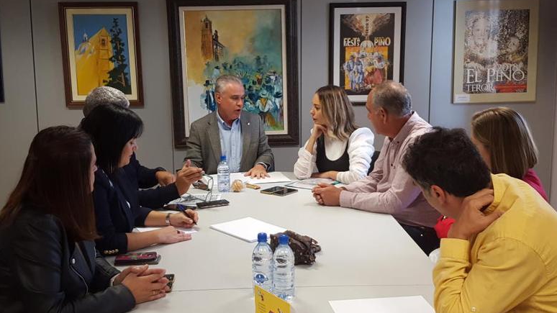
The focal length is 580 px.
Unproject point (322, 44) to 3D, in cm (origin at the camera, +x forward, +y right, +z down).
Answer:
(498, 37, -95)

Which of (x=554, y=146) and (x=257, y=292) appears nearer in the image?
(x=257, y=292)

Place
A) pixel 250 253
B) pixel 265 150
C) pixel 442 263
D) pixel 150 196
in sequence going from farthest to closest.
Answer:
pixel 265 150 → pixel 150 196 → pixel 250 253 → pixel 442 263

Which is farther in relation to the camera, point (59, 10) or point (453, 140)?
point (59, 10)

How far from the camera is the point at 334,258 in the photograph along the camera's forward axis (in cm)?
238

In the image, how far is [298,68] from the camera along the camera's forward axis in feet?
16.4

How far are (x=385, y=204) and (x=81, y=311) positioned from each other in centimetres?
174

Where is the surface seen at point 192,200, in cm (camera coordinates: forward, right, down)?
(339, -50, 25)

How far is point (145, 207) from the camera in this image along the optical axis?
10.00 ft

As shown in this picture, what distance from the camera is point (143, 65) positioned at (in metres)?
4.92

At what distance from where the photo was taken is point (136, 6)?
4800 mm

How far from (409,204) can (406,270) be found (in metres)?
0.87

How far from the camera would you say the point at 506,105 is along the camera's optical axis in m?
5.13

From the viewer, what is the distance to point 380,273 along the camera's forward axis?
222cm

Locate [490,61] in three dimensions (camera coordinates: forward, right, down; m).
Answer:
(5.05, 1.82, -0.82)

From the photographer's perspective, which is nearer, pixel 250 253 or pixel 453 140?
pixel 453 140

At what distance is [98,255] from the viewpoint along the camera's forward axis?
2.36m

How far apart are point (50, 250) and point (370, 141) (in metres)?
2.62

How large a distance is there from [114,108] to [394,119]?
4.94 feet

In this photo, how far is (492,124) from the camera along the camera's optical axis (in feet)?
8.23

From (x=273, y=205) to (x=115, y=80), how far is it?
229 centimetres

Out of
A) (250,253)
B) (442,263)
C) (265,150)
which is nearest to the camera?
(442,263)

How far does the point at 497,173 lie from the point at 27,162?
6.03 feet
